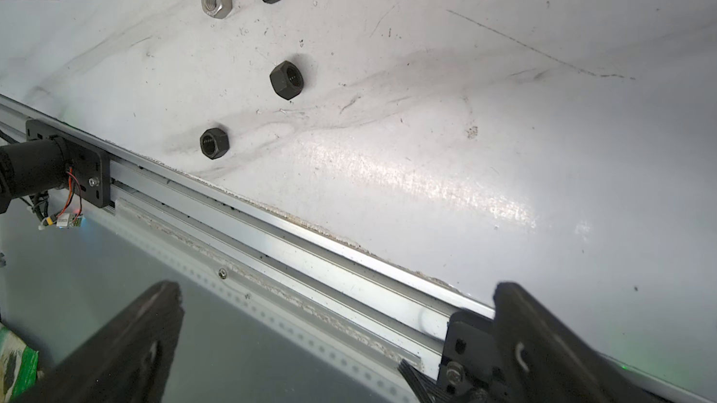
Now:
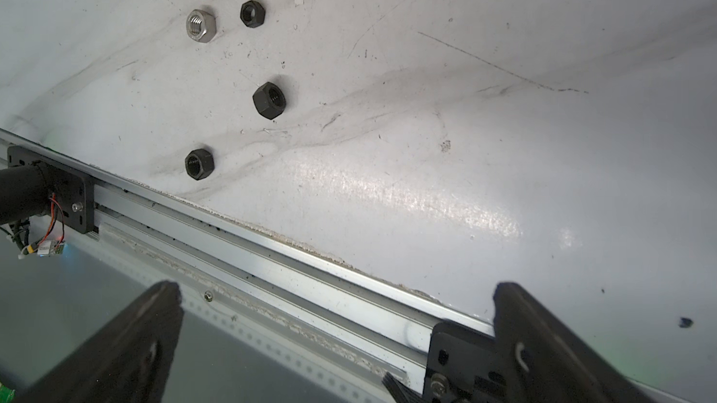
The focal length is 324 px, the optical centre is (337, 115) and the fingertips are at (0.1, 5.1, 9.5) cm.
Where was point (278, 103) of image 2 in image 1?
[295, 83]
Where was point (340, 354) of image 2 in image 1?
[353, 337]
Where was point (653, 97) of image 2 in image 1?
[709, 86]
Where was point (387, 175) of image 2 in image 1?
[408, 160]
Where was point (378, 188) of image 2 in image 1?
[398, 173]
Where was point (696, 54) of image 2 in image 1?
out of view
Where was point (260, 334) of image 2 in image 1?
[273, 313]
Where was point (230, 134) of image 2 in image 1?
[246, 114]
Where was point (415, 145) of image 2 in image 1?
[440, 130]
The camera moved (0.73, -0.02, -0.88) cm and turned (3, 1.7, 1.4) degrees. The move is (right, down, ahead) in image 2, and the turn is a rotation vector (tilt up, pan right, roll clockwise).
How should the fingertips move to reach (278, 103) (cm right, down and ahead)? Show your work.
In image 1: (295, 83)
Lens distortion: small
Corrected for the turn = (295, 83) rotated by (-3, -1.7, -1.4) degrees = (285, 101)
Parallax in x = 285 − 278 = 7 px, too small to triangulate
Estimated depth ≈ 25.7 cm
Right of the camera ≈ -4.7 cm
Down from the camera ≈ -0.8 cm
From the fingertips = (right, down, depth) − fingertips = (-4.7, -0.8, 25.7) − (0.1, 5.1, 9.5) = (-4.8, -5.9, 16.2) cm
If I closed now, would that point be between the fingertips? no
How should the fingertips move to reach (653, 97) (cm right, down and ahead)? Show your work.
In image 1: (709, 86)
Lens distortion: small
Corrected for the turn = (709, 86) rotated by (-3, -1.7, -1.4) degrees = (685, 95)
Parallax in x = 685 − 653 = 32 px
Pixels from centre = 685 − 337 = 348 px
Depth = (focal length × move right − pixels from centre × move ahead) ÷ parallax = (324 × 0.73 − 348 × (-0.88)) ÷ 32 = (236.52 − (-306.24)) ÷ 32 = 542.76 ÷ 32 = 17.0 cm
Right of the camera = (x − centre x) × depth ÷ focal length = (653 − 337) × 17.0 ÷ 324 = 16.6 cm
Down from the camera = (y − centre y) × depth ÷ focal length = (97 − 115) × 17.0 ÷ 324 = -0.9 cm
From the fingertips = (right, down, depth) − fingertips = (16.6, -0.9, 17.0) − (0.1, 5.1, 9.5) = (16.5, -6.0, 7.5) cm
If I closed now, would that point be between the fingertips? no
